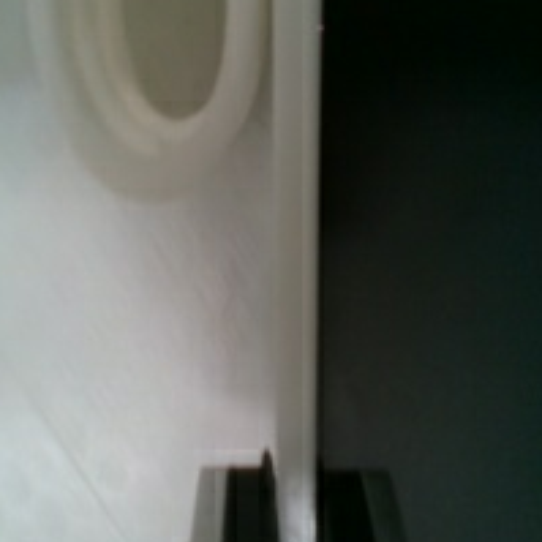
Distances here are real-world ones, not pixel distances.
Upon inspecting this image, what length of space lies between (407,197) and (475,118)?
0.022 metres

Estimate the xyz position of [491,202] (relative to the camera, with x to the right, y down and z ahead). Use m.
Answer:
(0.065, -0.011, 0.128)

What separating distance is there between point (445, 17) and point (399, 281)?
0.147ft

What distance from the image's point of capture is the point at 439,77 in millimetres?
123

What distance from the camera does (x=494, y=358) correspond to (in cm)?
13.7

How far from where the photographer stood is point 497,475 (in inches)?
5.67

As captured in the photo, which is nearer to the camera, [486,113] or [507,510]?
[486,113]

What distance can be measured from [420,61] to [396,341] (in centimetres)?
4.9

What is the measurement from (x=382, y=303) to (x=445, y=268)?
1.9 centimetres

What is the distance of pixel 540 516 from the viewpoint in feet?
0.475

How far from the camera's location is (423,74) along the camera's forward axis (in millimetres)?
124

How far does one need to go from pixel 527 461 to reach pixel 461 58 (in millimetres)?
77

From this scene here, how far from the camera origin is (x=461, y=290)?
0.439 feet

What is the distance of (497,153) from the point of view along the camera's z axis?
0.411 feet

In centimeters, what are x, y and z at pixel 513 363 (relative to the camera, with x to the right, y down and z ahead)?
(7.6, 1.6, 13.6)

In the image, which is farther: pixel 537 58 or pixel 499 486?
pixel 499 486

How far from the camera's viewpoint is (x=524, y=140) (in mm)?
124

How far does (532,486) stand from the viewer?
14.3 cm

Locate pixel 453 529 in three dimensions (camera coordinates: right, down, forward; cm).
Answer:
(6.2, 5.0, 14.9)
